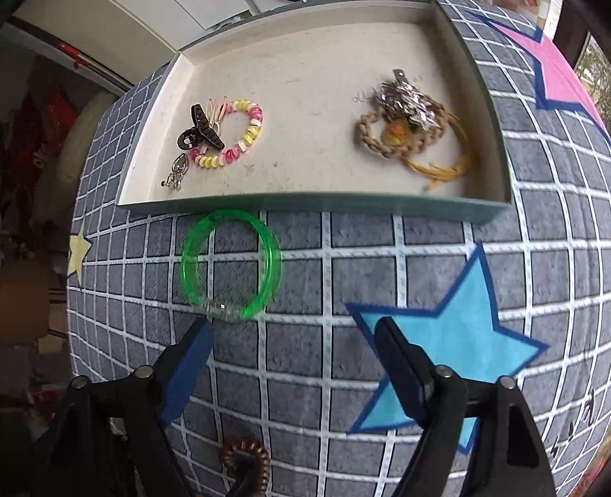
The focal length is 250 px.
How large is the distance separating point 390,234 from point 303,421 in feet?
0.427

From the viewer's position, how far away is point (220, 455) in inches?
5.12

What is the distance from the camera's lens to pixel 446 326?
11.8cm

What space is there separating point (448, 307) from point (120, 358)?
31.3 centimetres

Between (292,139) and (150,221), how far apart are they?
15.5 centimetres

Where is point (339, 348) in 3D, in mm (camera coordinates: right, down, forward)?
(20, 58, 136)

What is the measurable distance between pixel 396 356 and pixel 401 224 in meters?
0.077

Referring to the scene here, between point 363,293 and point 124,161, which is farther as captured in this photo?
point 124,161

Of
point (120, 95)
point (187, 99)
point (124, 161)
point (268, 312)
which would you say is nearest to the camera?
point (268, 312)

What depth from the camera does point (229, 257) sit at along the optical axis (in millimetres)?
168

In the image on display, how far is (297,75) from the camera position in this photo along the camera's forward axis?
172 millimetres

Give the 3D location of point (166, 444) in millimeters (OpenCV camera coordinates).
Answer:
(-35, 50, 41)

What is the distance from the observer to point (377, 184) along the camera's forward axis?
140mm

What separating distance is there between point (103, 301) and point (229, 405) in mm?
210

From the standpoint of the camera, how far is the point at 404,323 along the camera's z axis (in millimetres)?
127

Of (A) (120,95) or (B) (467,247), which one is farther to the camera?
(A) (120,95)

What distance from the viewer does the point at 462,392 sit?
5.8 centimetres

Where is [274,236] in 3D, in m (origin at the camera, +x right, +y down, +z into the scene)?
(-0.020, -0.008, 0.157)

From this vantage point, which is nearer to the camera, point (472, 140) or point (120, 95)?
point (472, 140)

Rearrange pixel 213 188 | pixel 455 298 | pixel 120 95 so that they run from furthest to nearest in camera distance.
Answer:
pixel 120 95 > pixel 213 188 > pixel 455 298

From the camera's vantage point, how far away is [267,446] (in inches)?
5.41

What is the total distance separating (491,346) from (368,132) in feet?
0.481

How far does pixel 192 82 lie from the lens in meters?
0.224
